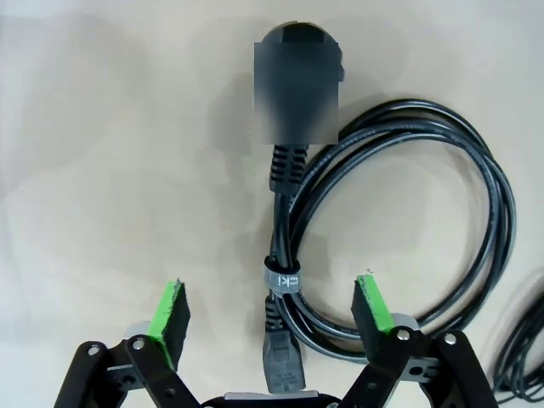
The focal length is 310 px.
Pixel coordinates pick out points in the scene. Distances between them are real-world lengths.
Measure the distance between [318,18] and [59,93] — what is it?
14.2 cm

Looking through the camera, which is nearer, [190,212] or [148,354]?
[148,354]

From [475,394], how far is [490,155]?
127 mm

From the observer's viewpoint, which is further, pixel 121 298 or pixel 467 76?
pixel 121 298

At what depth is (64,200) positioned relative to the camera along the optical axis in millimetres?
146

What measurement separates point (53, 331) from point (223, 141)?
18.0 cm

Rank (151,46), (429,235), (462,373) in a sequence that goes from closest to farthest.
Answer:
(462,373) < (151,46) < (429,235)

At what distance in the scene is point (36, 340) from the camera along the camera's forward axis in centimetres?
17.0

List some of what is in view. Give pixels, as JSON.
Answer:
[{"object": "coiled black power cable", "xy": [490, 173]}]

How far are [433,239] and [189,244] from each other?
13.4 cm

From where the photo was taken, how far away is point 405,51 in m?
0.133

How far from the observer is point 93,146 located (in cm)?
14.0

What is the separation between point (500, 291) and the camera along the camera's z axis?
0.169 m

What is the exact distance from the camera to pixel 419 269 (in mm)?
161

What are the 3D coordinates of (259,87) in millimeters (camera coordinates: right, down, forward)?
(-4, -42, 102)

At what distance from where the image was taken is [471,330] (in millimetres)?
176

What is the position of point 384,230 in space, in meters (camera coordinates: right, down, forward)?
(0.060, 0.012, 0.155)

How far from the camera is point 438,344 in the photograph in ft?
0.289
